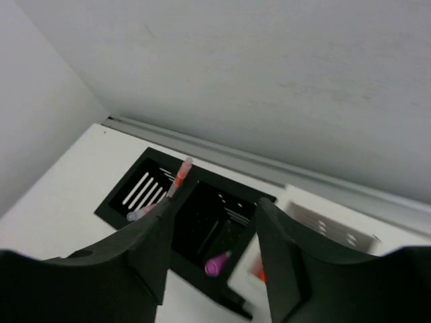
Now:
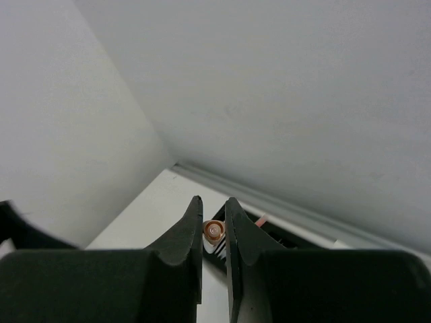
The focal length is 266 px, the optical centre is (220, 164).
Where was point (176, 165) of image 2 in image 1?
[109, 118]
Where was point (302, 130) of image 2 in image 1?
[244, 41]
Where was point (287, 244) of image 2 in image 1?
[224, 197]
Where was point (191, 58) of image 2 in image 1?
out of view
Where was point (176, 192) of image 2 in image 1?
[105, 149]
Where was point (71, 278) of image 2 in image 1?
on the gripper
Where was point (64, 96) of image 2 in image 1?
out of view
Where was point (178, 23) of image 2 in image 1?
out of view
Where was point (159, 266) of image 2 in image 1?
on the gripper
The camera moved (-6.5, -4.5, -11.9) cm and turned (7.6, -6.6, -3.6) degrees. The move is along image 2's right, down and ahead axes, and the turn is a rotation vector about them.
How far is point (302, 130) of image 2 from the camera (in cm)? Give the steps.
In image 1: (244, 41)
Lens distortion: small
Corrected for the turn = (244, 41) rotated by (-7.6, 6.6, 3.6) degrees = (280, 82)
Parallax in y = 82 - 130 = -48 px
Pixels from centre = 82 - 164 = -82 px
Depth = (focal length · move down - pixels from centre · move ahead) / parallax = (266 · (-4.5) - (-82) · (-11.9)) / (-48) = (-1197 - 975.8) / (-48) = -2172.8 / (-48) = 45.3 cm
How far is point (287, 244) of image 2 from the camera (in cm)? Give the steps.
In image 1: (224, 197)
Lens distortion: small
Corrected for the turn = (224, 197) rotated by (-7.6, 6.6, 3.6) degrees = (252, 235)
Parallax in x = 252 - 287 = -35 px
Pixels from centre = 252 - 220 = 32 px
Depth = (focal length · move right - pixels from centre · move ahead) / parallax = (266 · (-6.5) - 32 · (-11.9)) / (-35) = (-1729 - (-380.8)) / (-35) = -1348.2 / (-35) = 38.5 cm
